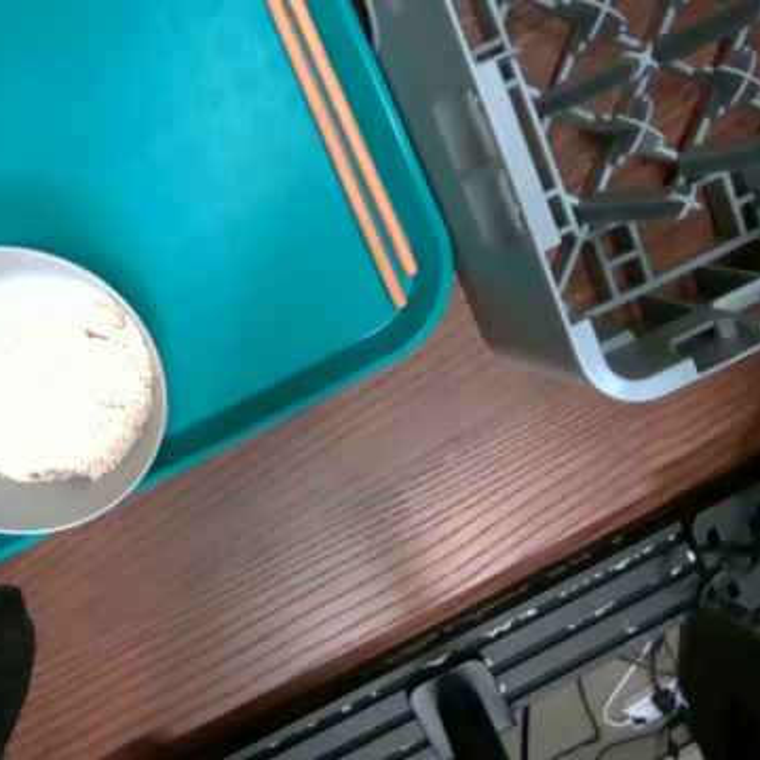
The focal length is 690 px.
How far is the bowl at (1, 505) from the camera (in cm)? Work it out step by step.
Physical span ~ 12.0 cm
Edge pixels: (11, 248), (11, 533)
Span in the image = 533 - 248 = 285 px
Depth = focal length * physical span / span in the image = 690 * 12.0 / 285 = 29.1 cm
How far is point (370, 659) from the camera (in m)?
0.379
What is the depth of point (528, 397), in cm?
36.1
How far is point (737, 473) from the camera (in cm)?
38.2
